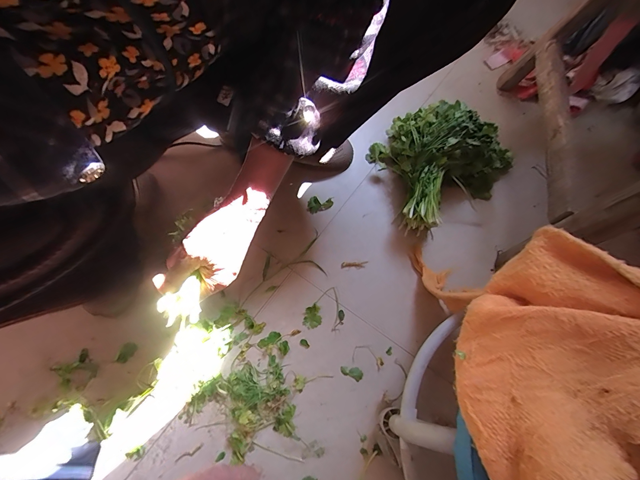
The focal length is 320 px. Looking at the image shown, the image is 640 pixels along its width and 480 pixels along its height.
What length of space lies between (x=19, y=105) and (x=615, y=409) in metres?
0.346

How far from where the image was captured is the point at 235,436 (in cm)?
39.3

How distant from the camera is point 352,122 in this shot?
465 mm

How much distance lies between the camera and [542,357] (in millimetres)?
219

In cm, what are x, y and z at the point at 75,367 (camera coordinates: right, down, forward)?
(-31.7, 16.5, 42.1)

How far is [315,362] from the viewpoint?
1.441 ft

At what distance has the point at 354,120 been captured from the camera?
46.3 centimetres

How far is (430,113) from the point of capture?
1.706 feet

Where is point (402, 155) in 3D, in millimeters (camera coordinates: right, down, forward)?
(138, -142, 545)

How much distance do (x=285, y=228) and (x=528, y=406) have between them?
38.6cm

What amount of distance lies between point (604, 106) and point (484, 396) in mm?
725

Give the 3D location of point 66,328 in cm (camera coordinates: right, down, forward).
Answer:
(-34.1, 11.9, 43.7)

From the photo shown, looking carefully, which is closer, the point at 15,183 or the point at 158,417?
the point at 15,183

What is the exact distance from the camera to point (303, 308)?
465 millimetres

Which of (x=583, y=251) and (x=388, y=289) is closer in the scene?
(x=583, y=251)

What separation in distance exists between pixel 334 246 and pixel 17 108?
40.9 cm

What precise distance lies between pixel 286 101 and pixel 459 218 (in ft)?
1.335

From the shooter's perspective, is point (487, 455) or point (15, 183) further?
point (487, 455)

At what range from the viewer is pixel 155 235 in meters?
0.462

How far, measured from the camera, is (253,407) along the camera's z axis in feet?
1.352

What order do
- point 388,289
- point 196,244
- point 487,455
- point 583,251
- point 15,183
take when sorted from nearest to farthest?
1. point 15,183
2. point 487,455
3. point 583,251
4. point 196,244
5. point 388,289

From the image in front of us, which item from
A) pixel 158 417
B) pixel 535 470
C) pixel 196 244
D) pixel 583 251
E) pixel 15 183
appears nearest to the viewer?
pixel 15 183

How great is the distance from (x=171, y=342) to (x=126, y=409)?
8.7 cm
